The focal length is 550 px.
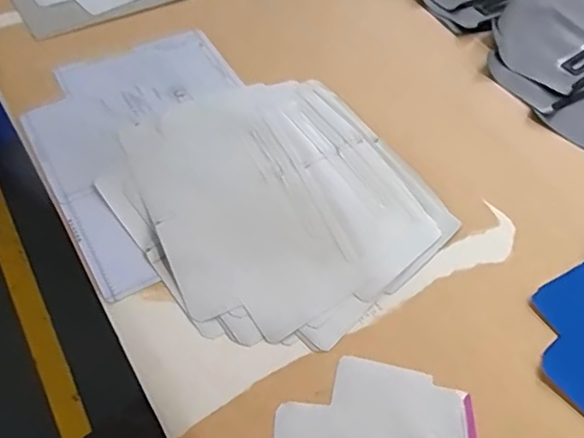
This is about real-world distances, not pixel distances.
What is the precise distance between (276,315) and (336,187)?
6.12 inches

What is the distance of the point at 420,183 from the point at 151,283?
300 mm

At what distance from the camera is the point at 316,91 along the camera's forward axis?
0.66 meters

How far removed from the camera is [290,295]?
0.51 m

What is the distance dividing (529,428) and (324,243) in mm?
239

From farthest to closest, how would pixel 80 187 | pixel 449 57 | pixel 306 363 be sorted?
1. pixel 449 57
2. pixel 80 187
3. pixel 306 363

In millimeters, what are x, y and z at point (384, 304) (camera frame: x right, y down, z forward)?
(87, 80, 511)

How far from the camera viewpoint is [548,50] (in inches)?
28.82

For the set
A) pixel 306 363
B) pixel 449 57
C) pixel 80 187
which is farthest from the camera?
pixel 449 57

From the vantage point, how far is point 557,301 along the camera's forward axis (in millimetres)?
526

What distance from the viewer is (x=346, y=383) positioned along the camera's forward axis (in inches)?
18.36

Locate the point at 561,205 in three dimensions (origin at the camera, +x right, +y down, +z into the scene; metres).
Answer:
(0.292, -0.015, 0.592)

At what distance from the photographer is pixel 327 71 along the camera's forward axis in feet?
2.30

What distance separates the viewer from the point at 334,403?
45.6cm

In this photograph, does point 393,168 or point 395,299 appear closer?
point 395,299

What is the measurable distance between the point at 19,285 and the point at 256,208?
977mm

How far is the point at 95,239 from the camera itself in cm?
52.9

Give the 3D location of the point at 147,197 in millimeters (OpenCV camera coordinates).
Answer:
(-144, -21, 552)

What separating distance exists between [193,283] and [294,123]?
0.706ft

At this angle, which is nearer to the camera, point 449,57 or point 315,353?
point 315,353

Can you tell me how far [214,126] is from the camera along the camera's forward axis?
0.61 meters

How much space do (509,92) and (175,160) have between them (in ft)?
1.38

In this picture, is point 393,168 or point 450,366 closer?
point 450,366
